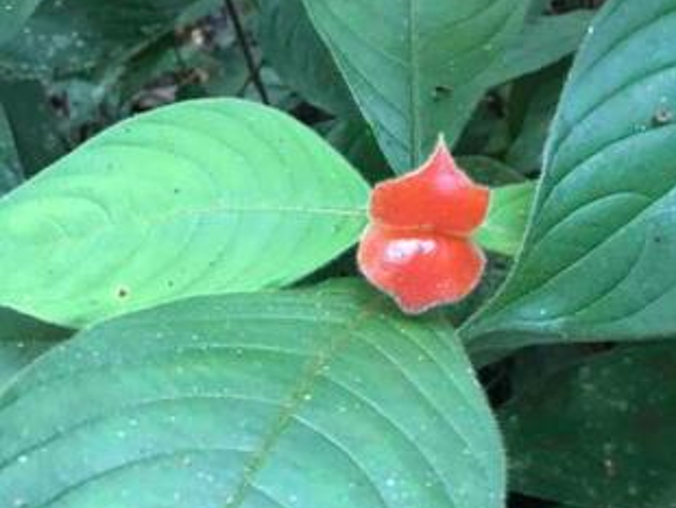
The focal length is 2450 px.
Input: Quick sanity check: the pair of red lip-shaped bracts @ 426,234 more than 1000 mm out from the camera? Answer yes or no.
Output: no
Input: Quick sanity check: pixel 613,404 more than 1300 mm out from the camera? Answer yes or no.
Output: no
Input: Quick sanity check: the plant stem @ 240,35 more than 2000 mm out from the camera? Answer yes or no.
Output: no
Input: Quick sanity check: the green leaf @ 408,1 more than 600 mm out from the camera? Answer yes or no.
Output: yes
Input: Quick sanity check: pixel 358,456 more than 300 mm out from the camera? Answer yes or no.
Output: yes
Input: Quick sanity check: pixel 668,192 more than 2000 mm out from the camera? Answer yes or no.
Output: no
